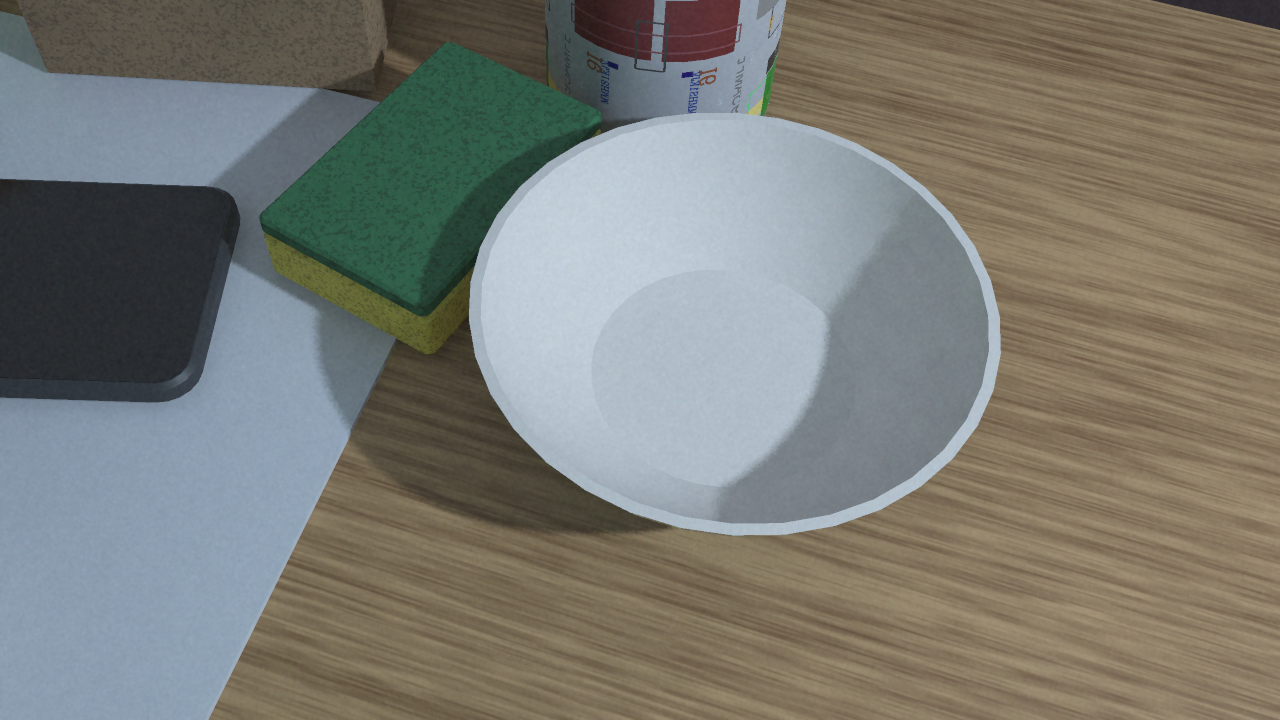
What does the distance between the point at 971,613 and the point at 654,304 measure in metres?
0.122

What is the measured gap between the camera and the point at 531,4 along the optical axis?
17.92 inches

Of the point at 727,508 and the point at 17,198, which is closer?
the point at 727,508

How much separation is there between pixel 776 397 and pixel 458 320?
9.2 cm

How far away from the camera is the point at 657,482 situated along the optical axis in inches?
13.22

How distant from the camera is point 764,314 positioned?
37.5cm

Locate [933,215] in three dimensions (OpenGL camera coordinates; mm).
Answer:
(81, 40, -357)

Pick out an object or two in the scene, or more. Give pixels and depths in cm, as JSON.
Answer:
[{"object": "bowl", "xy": [734, 324], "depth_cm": 37.2}]

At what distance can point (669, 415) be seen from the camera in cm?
35.3

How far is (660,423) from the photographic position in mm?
352

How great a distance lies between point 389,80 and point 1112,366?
0.804 feet

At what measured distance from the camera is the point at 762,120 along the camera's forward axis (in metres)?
0.374

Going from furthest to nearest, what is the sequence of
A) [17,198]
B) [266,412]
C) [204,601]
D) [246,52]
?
[246,52] > [17,198] > [266,412] > [204,601]

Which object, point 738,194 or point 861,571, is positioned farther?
point 738,194

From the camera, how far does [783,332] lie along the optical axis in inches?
14.61

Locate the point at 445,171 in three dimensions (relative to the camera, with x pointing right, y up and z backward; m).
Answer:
(-0.056, 0.054, -0.372)

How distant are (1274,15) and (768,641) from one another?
46.1 centimetres

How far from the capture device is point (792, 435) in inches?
13.82
